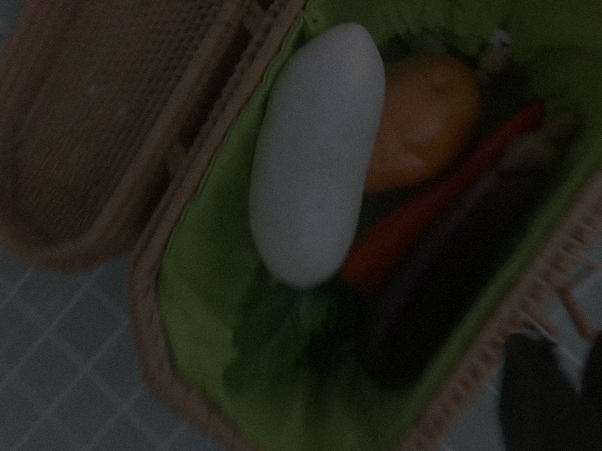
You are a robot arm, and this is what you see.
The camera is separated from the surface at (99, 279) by 41.1 cm.
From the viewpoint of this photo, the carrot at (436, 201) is 31.0 cm away.
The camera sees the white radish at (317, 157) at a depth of 24.7 cm.
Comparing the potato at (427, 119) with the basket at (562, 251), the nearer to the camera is the basket.
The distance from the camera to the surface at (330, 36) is 23.9 cm.
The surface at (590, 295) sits 32.8 cm from the camera.
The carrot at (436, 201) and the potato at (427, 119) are 5.0 cm apart.
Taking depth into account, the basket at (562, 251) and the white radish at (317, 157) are 10.8 cm apart.
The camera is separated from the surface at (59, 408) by 42.3 cm.
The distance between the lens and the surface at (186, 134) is 27.8 cm.
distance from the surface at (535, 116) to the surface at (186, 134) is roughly 17.7 cm
